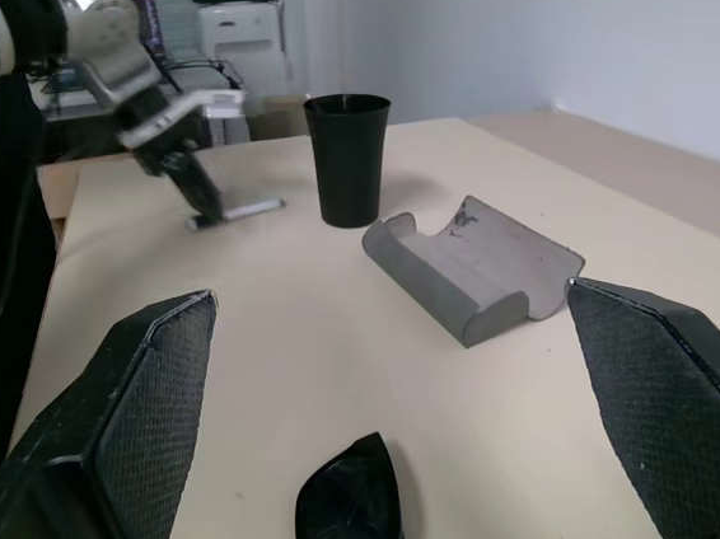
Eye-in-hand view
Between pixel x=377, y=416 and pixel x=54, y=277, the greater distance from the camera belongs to pixel x=54, y=277.
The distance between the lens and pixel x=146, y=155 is 43.9 centimetres.
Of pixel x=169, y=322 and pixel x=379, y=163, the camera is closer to pixel x=169, y=322.
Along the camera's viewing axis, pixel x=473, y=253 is 44.5 centimetres out.
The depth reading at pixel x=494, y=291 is 39.2 centimetres.
